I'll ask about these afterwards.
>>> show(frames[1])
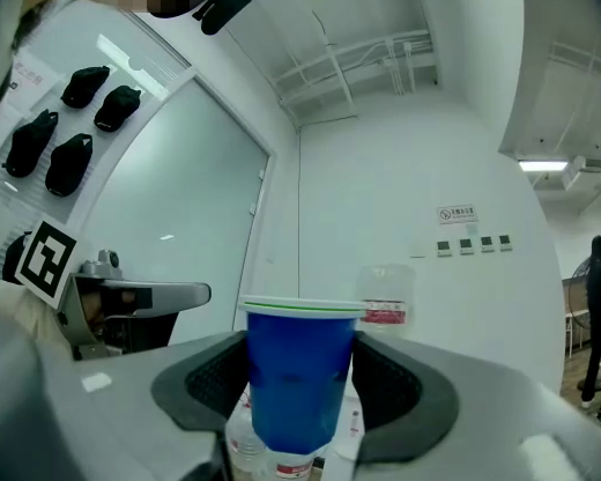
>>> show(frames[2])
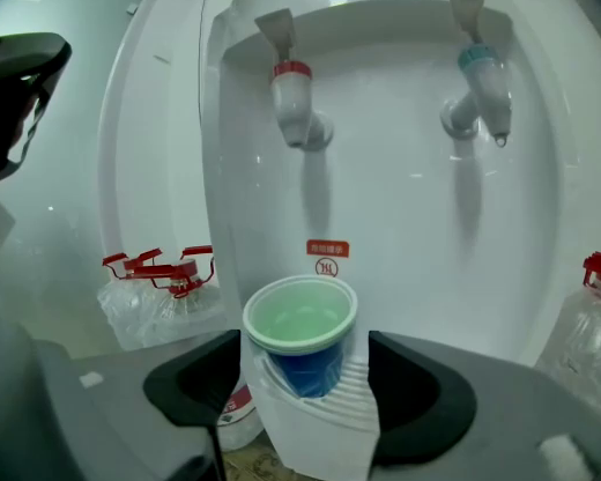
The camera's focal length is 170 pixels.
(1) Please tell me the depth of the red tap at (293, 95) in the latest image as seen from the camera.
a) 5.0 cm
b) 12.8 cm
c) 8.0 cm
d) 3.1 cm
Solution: c
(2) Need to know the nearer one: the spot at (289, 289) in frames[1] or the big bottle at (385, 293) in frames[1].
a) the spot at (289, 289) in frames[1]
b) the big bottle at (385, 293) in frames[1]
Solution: b
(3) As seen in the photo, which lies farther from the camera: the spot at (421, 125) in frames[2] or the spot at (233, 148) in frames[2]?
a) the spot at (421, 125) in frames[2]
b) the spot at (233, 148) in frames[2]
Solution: b
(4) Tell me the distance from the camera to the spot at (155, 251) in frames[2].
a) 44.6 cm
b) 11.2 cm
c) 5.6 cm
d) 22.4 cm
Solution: a
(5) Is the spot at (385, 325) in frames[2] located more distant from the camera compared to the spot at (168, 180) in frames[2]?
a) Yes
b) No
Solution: b
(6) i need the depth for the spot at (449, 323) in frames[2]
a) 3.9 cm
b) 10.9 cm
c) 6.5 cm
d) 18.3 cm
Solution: b
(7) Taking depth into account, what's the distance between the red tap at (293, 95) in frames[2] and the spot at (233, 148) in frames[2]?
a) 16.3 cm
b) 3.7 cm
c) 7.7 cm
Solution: c
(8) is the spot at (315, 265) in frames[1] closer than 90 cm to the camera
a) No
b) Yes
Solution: a
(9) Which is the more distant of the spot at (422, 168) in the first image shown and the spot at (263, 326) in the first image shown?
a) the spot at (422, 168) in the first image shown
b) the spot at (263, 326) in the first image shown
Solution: a
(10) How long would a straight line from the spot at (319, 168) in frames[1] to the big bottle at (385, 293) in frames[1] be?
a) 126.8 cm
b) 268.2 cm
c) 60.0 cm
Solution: a
